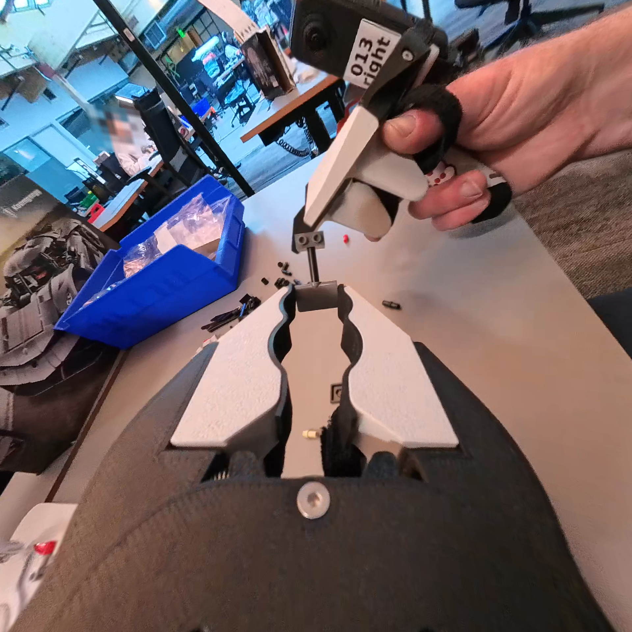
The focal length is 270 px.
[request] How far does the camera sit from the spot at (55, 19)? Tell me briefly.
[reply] Around 439.5cm.
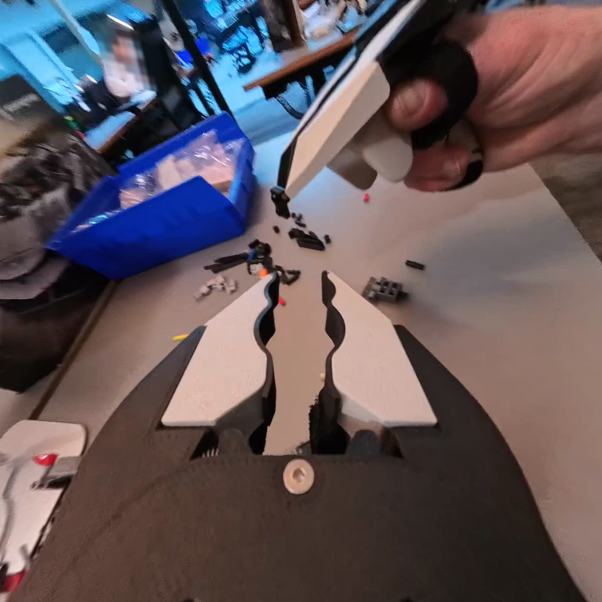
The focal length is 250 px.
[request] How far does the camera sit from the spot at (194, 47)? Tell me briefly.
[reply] Around 108.7cm.
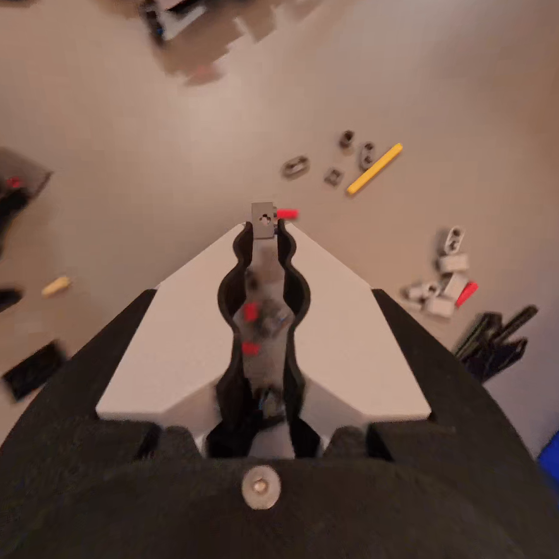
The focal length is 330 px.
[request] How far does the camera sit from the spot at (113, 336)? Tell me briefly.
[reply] Around 7.8cm.
